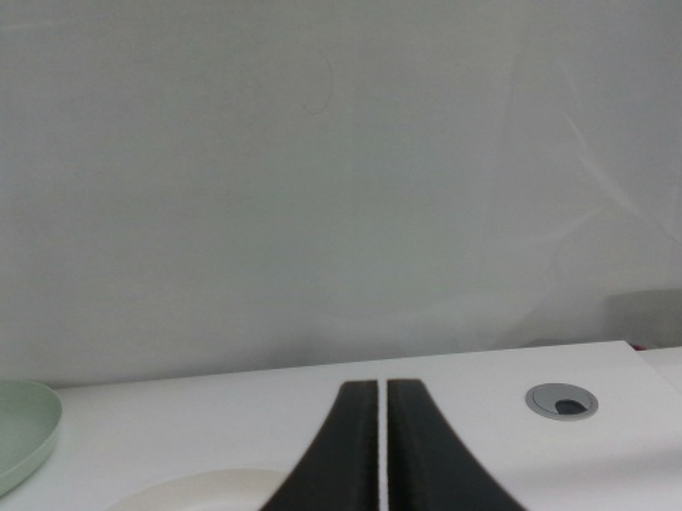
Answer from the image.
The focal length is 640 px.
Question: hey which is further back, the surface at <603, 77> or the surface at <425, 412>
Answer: surface at <603, 77>

